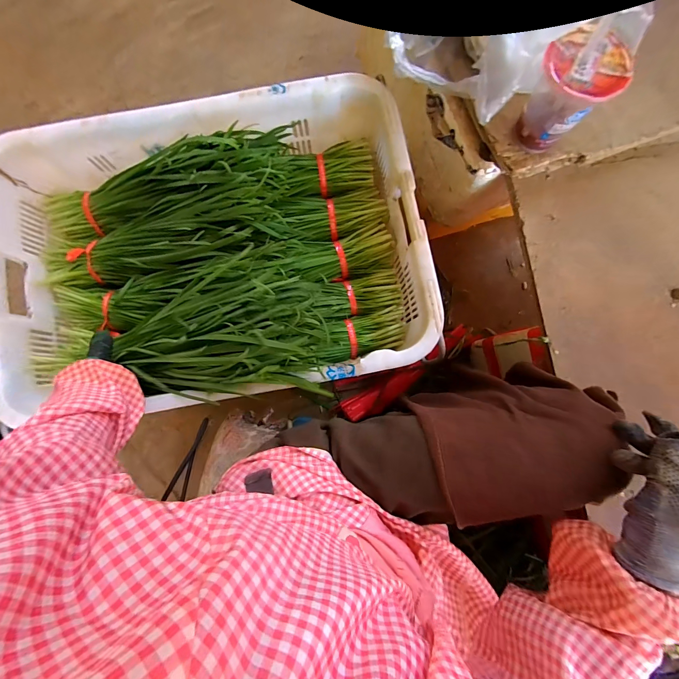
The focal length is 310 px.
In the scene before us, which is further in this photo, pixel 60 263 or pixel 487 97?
pixel 60 263

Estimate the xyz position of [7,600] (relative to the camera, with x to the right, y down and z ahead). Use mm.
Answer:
(-141, 111, 134)

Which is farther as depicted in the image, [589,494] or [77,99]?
[77,99]

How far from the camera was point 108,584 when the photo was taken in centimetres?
16.1

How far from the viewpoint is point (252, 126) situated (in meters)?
0.536

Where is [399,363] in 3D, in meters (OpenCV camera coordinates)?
(0.087, 0.035, 0.455)

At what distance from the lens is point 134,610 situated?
150 millimetres

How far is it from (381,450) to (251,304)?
26.9 centimetres

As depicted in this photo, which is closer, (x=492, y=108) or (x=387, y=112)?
(x=492, y=108)

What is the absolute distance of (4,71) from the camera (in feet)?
3.112

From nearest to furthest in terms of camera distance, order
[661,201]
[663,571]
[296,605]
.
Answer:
[296,605]
[663,571]
[661,201]

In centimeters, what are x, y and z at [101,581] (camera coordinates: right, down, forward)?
(-12.2, 12.4, 16.1)

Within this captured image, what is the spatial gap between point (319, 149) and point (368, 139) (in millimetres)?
101

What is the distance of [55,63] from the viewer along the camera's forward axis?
95.9 centimetres

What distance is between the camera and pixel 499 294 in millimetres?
846

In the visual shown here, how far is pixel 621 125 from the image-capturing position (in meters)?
0.415

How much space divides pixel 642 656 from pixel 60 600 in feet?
1.400

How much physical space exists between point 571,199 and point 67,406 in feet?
2.331

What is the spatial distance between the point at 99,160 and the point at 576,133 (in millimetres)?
765

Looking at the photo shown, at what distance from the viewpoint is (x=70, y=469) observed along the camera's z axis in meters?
0.242

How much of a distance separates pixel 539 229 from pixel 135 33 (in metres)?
1.315

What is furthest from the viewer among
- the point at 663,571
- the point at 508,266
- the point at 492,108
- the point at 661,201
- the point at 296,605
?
the point at 508,266

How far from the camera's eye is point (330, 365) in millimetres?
456
